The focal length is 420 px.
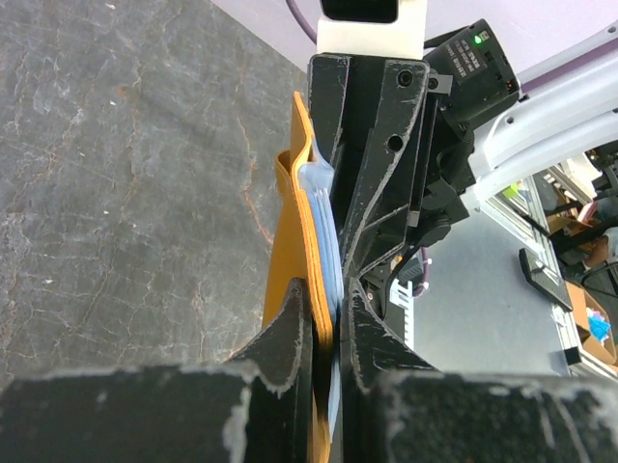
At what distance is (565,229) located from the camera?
3044mm

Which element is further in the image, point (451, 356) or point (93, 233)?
point (451, 356)

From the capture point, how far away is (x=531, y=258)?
77.5 centimetres

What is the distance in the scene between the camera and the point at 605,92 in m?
0.309

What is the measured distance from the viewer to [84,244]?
12.90 inches

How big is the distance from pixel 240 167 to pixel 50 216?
196 mm

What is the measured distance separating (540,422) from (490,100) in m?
0.290

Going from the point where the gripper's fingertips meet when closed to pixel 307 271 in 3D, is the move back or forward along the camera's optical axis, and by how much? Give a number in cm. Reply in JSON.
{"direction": "back", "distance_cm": 3.3}

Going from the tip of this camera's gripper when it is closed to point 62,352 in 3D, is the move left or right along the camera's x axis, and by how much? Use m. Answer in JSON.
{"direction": "left", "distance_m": 0.171}

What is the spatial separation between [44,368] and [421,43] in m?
0.301

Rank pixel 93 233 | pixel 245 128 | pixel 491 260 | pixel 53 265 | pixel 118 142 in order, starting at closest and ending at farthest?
pixel 53 265
pixel 93 233
pixel 118 142
pixel 245 128
pixel 491 260

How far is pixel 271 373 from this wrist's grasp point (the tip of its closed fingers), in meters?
0.080

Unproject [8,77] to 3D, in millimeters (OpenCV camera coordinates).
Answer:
(-248, -127, 358)

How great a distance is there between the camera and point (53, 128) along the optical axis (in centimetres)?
35.9

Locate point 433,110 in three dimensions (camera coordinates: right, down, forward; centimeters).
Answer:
(7.0, -6.8, 23.1)

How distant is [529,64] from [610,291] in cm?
390.0

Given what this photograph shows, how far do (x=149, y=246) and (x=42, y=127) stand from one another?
13.0 centimetres

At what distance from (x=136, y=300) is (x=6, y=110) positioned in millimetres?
185

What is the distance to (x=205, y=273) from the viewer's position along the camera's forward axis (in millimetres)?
376

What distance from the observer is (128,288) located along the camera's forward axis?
33.1 centimetres

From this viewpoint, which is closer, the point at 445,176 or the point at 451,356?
the point at 445,176

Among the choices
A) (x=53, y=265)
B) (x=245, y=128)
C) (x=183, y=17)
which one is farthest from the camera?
(x=183, y=17)

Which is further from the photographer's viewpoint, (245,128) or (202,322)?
(245,128)

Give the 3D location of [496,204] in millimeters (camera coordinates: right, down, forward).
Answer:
(392, -55, 846)

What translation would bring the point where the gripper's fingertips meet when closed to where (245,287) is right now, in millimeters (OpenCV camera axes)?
(-66, 34, 244)

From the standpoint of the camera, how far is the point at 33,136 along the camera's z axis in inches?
13.62

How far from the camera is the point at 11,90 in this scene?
0.354m
